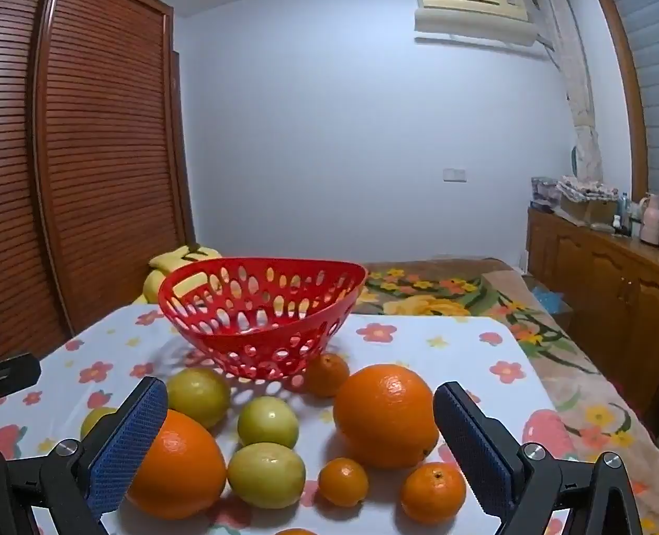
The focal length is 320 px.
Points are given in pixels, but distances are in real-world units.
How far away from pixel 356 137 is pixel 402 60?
2.198 feet

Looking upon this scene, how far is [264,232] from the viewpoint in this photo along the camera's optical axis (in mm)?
2369

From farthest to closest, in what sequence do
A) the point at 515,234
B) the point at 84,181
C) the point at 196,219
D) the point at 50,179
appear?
1. the point at 196,219
2. the point at 515,234
3. the point at 84,181
4. the point at 50,179

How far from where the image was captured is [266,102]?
2.05 metres

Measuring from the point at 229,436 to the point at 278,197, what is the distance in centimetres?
213.8

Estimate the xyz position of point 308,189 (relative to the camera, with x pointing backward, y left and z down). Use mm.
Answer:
(-2229, 142, -550)

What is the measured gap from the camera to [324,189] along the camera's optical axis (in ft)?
7.27

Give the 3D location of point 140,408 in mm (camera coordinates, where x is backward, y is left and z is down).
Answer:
(-77, 55, 41)

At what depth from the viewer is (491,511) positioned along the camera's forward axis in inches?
2.28

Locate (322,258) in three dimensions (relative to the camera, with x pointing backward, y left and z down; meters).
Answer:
(-2.377, 0.054, -0.066)

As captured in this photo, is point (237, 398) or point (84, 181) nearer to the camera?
point (237, 398)

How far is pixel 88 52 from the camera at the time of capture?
0.68 meters

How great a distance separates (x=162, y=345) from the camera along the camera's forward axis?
41.3 cm

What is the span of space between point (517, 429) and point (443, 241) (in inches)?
83.30

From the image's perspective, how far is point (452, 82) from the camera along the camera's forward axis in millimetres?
1854

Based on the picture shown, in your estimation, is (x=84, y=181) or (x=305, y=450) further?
(x=84, y=181)

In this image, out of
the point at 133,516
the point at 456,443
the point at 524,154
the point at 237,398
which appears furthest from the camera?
the point at 524,154

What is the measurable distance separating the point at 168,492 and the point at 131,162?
120.7cm

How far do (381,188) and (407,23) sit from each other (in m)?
1.26

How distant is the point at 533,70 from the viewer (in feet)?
5.58

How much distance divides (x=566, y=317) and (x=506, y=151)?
3.962 feet

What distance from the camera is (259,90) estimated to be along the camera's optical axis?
6.639 ft

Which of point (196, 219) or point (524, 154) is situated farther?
point (196, 219)
